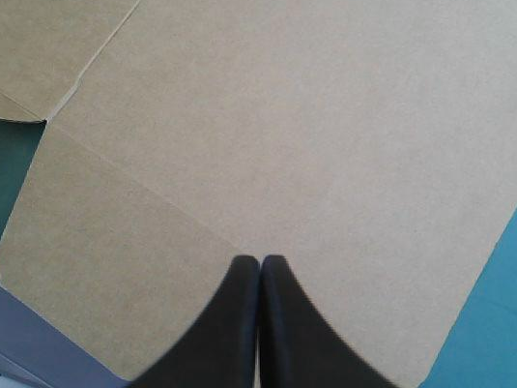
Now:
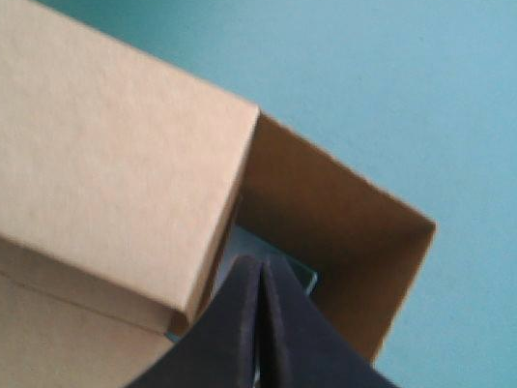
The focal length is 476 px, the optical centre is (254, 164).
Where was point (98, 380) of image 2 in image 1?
[274, 69]
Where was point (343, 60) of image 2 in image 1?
out of view
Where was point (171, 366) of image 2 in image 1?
on the gripper
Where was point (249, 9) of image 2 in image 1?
out of view
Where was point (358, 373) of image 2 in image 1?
on the gripper
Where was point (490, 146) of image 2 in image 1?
out of view
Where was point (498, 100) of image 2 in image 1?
out of view
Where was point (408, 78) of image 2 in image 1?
out of view
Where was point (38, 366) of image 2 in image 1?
[214, 50]
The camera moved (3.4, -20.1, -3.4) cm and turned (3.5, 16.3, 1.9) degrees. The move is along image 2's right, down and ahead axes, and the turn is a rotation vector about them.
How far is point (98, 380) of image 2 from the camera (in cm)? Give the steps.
Match in image 1: (274, 69)
Lens distortion: small
Without the rotation = (274, 69) rotated by (-3.5, -16.3, -1.9) degrees = (134, 98)
Disparity in y = 98 - 380 = -282 px
Pixels from centre = 98 - 164 = -66 px
Depth = (focal length × move down - pixels from centre × move ahead) / disparity = (476 × (-20.1) - (-66) × (-3.4)) / (-282) = (-9567.6 - 224.4) / (-282) = -9792 / (-282) = 34.7 cm
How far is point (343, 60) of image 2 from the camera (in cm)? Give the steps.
Match in image 1: out of view, so can't triangulate
Depth by eye ≈ 48.1 cm
